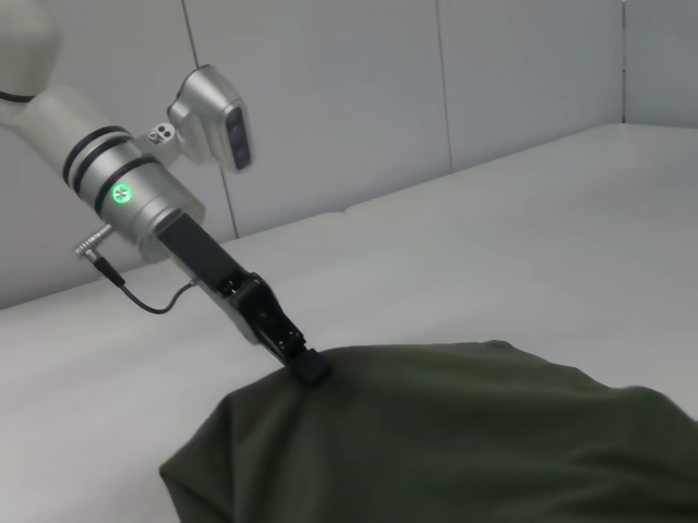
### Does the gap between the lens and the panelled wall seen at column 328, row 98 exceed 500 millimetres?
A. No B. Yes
B.

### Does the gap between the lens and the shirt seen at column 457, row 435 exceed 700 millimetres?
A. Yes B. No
B.

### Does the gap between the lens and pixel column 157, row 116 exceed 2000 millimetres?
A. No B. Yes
A.

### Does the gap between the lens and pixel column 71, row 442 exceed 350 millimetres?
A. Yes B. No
A.

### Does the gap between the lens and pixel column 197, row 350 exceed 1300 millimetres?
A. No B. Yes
A.

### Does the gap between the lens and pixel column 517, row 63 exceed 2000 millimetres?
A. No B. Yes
A.

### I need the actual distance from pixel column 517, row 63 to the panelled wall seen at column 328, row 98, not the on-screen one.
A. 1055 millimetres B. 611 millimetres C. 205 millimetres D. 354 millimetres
D.

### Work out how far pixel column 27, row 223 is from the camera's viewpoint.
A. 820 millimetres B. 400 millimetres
A.

